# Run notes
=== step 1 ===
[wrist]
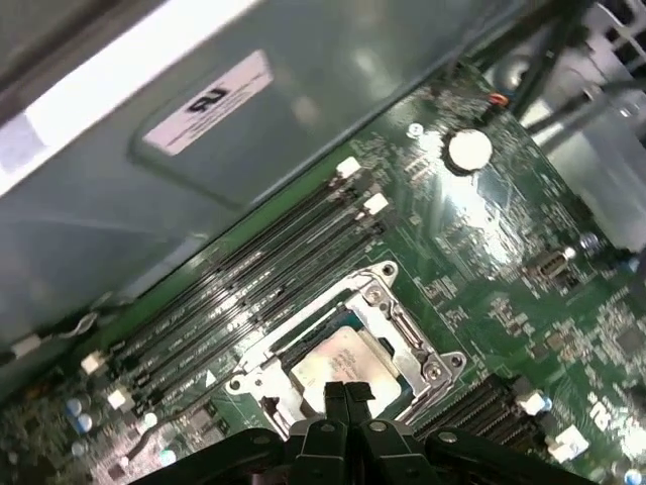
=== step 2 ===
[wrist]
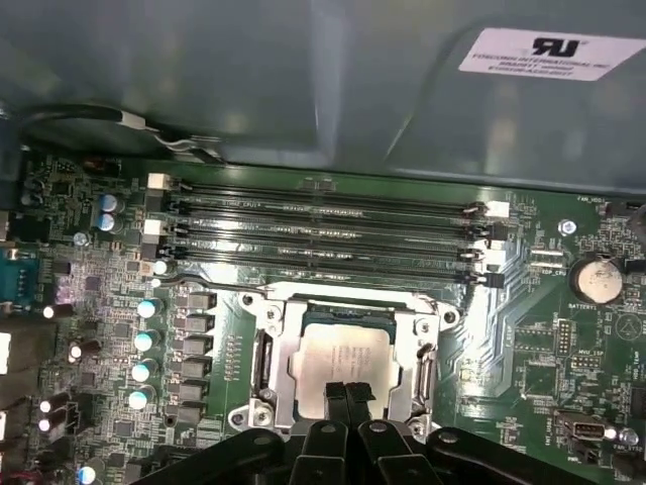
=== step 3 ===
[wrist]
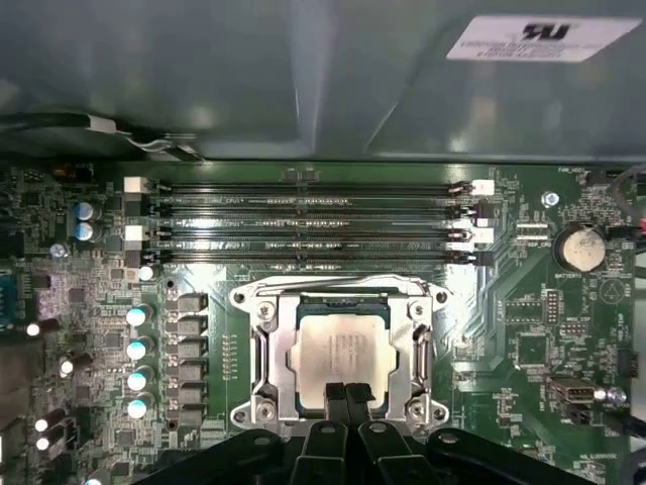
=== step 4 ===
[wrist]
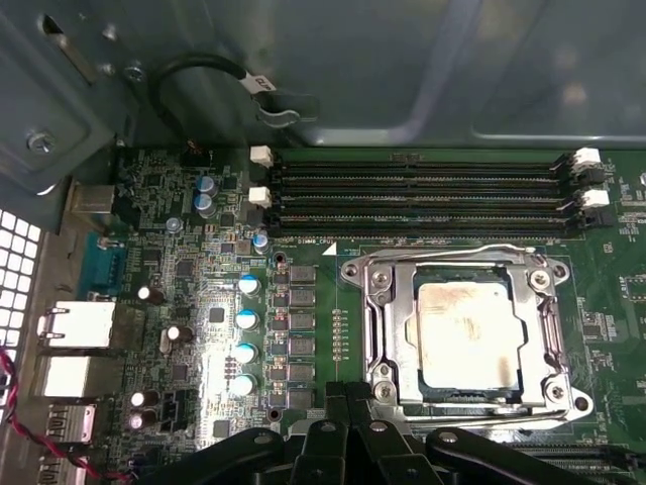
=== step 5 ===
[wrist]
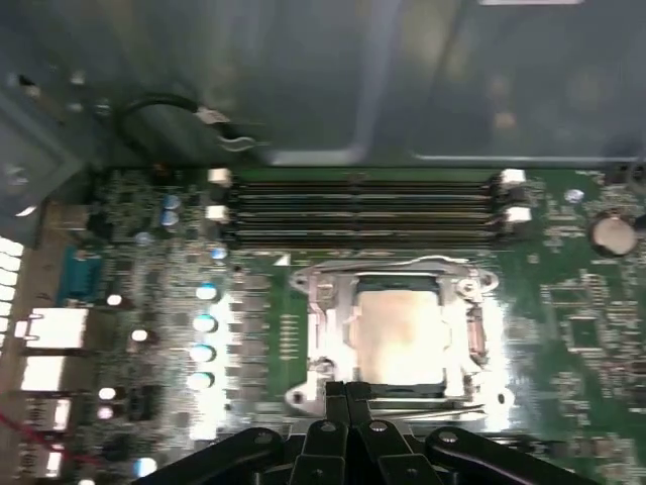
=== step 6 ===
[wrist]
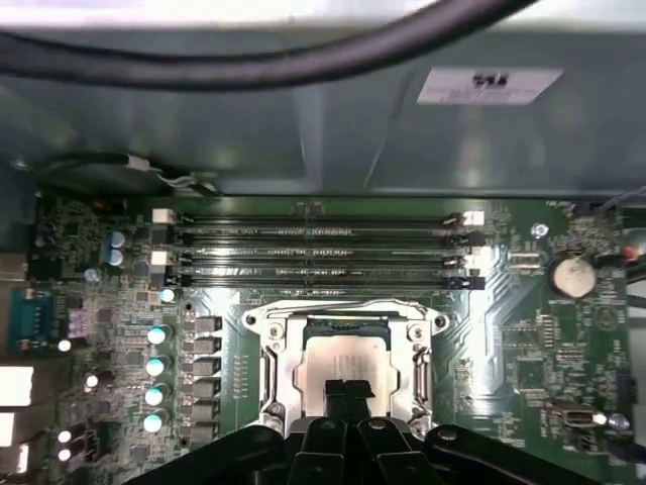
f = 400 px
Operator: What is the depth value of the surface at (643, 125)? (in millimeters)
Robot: 118
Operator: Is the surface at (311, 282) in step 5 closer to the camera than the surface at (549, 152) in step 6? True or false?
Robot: false
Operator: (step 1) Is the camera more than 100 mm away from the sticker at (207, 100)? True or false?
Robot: false
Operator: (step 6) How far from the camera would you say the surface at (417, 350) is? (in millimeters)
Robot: 194
